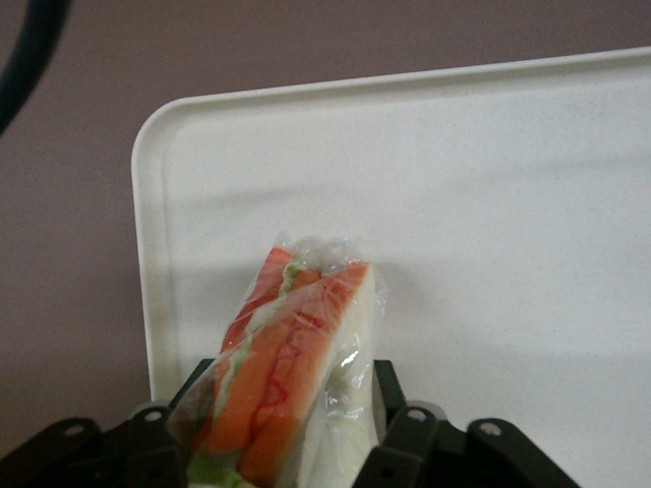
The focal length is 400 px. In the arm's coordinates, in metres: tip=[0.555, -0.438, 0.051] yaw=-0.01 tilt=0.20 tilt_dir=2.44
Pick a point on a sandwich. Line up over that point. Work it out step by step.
Sandwich: at (295, 336)
Spot straight below the gripper: (298, 375)
Gap right in the image ≈ 0.003 m
Gap up in the image ≈ 0.021 m
Image right, in the arm's axes = (cos(yaw), sin(yaw)) = (cos(-0.01), sin(-0.01)) = (1.000, -0.010)
Image up, in the arm's axes = (-sin(yaw), cos(yaw)) = (0.010, 1.000)
Move = gap right × image right + gap up × image up = 0.003 × (1.000, -0.010) + 0.021 × (0.010, 1.000) = (0.003, 0.021) m
Goal = tip + move = (0.555, -0.438) + (0.003, 0.021) = (0.558, -0.417) m
Distance to move = √(0.003² + 0.021²) = 0.021 m
Lined up before the move (within 0.02 m)? 0.021 ≥ 0.02, so no
